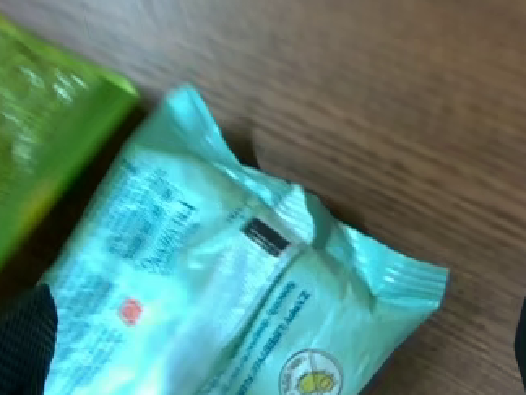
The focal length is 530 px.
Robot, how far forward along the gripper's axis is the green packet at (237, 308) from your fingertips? 10 mm
